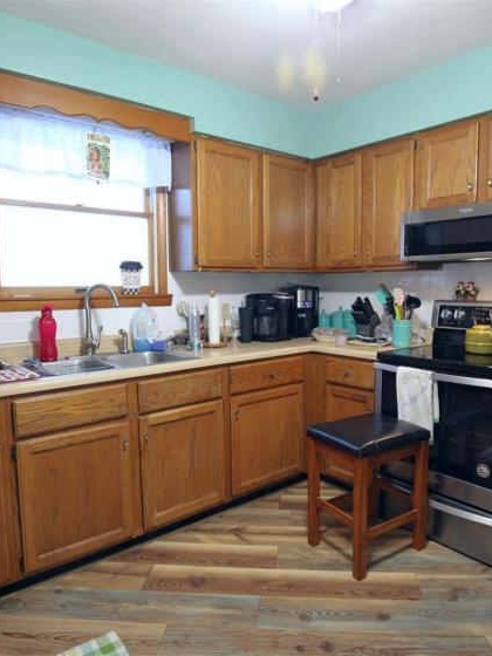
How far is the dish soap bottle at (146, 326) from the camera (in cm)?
273.6
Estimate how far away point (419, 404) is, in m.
2.309
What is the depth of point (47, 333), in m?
2.369
